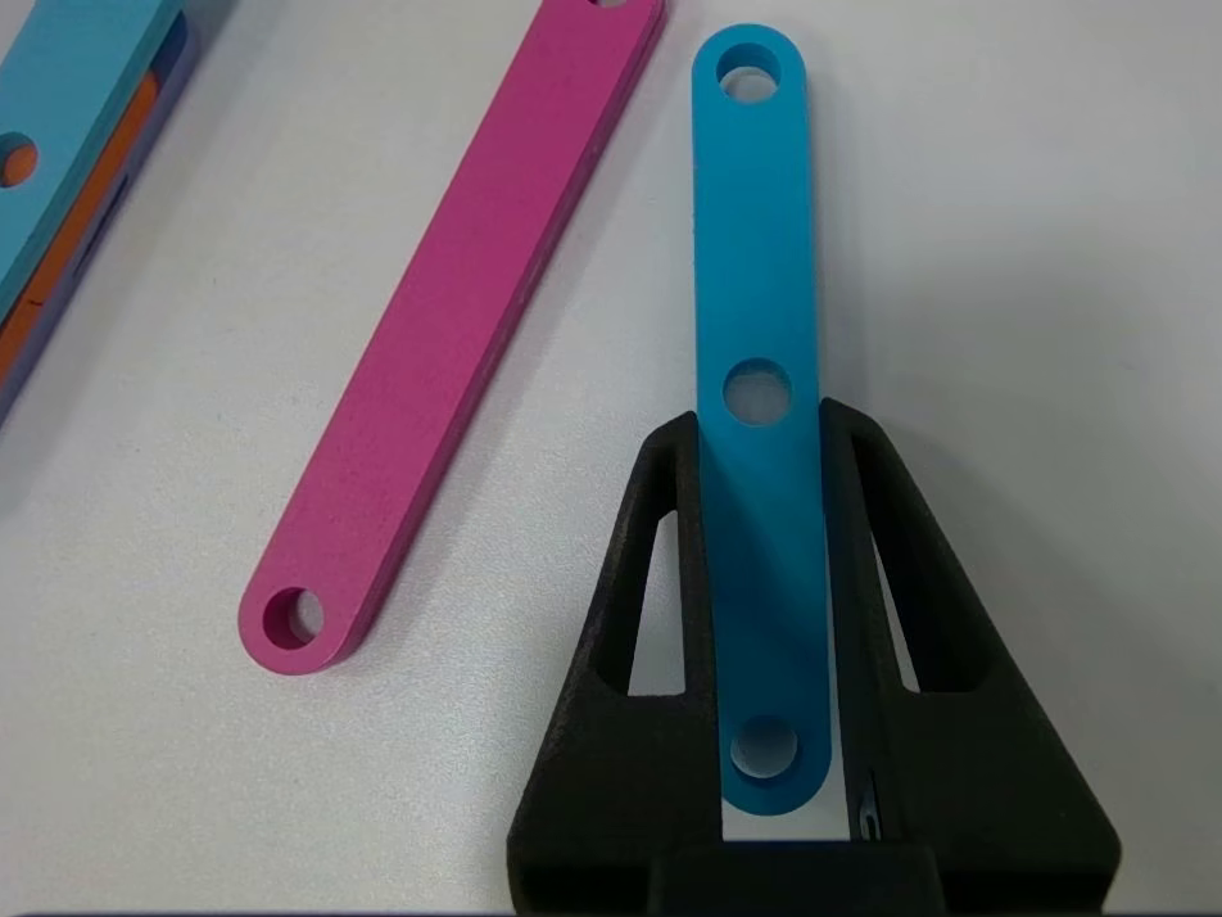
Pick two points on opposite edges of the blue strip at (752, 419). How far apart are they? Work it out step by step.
Physical size: about 1.7 cm
Opposite edges: (700, 421), (817, 417)
Size in the image = sqrt((817 - 700)^2 + (421 - 417)^2) = 117 px
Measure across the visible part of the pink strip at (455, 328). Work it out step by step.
Physical size: about 1.9 cm
Opposite edges: (392, 298), (501, 351)
Size in the image = sqrt((501 - 392)^2 + (351 - 298)^2) = 121 px
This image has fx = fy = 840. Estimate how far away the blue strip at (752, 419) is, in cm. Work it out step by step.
Distance from the camera = focal length * physical size / size in the image = 840 * 1.7 / 117 = 12.2 cm
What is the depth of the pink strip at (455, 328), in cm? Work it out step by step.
Distance from the camera = focal length * physical size / size in the image = 840 * 1.9 / 121 = 13.2 cm
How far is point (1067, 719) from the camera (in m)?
0.122
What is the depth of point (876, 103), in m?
0.140
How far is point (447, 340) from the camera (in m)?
0.130
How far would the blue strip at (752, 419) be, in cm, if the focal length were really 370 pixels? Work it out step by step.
Distance from the camera = focal length * physical size / size in the image = 370 * 1.7 / 117 = 5.4 cm
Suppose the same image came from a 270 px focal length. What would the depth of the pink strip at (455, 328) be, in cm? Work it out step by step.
Distance from the camera = focal length * physical size / size in the image = 270 * 1.9 / 121 = 4.2 cm
